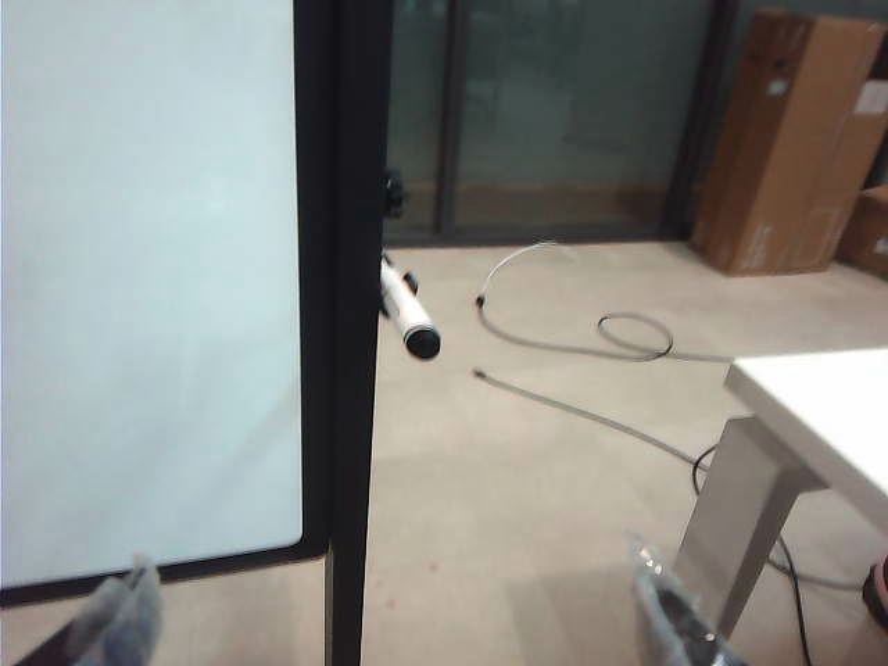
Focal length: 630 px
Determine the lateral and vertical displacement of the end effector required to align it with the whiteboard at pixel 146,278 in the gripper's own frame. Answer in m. Left by 0.127 m, down by 0.042 m
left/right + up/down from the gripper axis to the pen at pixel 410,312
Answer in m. Left by 0.013 m, down by 0.056 m
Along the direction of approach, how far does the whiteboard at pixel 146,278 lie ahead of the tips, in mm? 181 mm
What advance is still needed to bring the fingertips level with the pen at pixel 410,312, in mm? 178 mm
